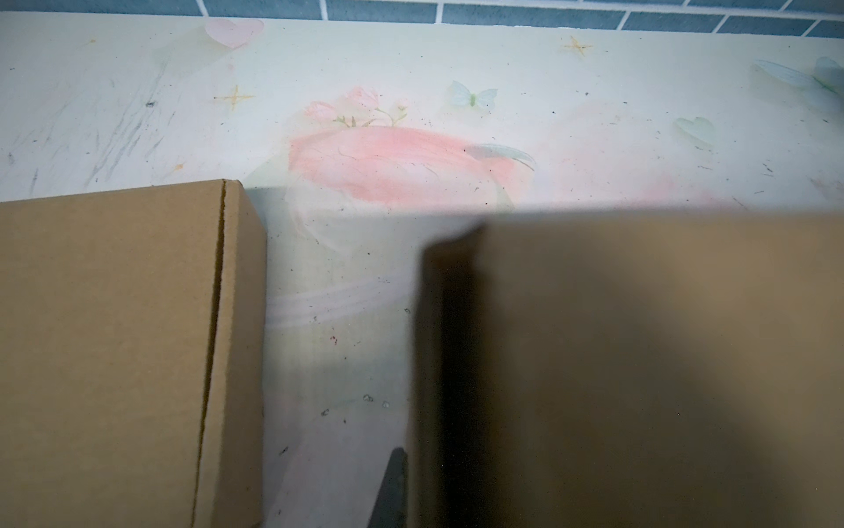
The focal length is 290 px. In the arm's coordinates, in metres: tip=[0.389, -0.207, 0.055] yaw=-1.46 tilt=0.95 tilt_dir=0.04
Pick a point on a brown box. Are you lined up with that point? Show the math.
Brown box: at (133, 273)
Spot straight below the gripper: (397, 458)
Gap right in the picture ≈ -0.114 m
Gap up in the picture ≈ 0.065 m
Picture right, in the arm's axes = (cos(yaw), sin(yaw)) = (cos(-1.46), sin(-1.46)) = (0.111, -0.994)
Picture up, in the arm's axes = (-sin(yaw), cos(yaw)) = (0.994, 0.111)
Move = gap right · picture right + gap up · picture up = -0.114 · (0.111, -0.994) + 0.065 · (0.994, 0.111) = (0.052, 0.121) m
Goal = tip + move = (0.389, -0.207) + (0.052, 0.121) = (0.441, -0.086) m
Length of the move = √(0.052² + 0.121²) = 0.132 m
Lined up (within 0.02 m)? 0.132 ≥ 0.02, so no
